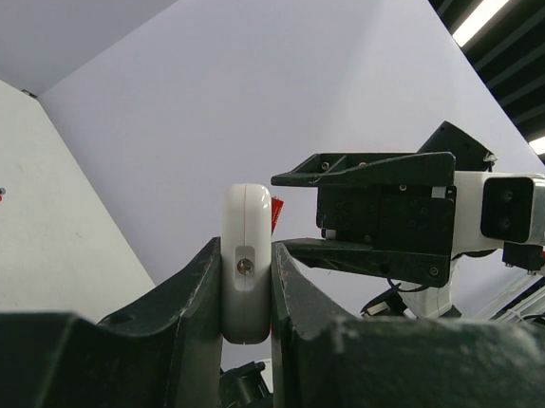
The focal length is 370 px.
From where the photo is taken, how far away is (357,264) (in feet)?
0.816

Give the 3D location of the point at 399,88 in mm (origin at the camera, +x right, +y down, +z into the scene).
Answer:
(293, -267, 872)

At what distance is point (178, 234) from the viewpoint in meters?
0.842

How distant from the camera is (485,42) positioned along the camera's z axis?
2.202 meters

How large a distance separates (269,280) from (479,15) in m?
2.523

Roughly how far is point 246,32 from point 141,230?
20.74 inches

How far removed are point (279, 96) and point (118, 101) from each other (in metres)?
0.387

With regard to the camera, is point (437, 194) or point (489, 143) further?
point (489, 143)

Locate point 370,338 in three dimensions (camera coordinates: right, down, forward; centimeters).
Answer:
(0.9, 1.2, 3.3)

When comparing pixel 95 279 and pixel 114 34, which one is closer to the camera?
pixel 95 279

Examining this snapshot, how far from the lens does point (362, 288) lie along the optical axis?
0.831 m

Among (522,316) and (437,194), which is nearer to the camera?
(437,194)

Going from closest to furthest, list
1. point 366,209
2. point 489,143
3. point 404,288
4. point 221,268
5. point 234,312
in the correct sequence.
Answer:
point 234,312 → point 221,268 → point 366,209 → point 404,288 → point 489,143

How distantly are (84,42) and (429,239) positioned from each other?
2.888ft

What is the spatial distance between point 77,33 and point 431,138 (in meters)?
0.800

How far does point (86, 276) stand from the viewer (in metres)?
0.574

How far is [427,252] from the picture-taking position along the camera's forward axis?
10.14 inches

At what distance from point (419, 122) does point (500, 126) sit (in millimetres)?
182

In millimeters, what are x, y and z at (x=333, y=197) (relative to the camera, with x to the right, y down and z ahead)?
(48, -5, 295)

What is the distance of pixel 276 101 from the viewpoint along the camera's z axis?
0.870m

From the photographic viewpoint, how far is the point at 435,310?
0.558m

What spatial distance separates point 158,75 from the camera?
884 mm

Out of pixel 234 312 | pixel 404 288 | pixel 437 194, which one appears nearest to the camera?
pixel 234 312
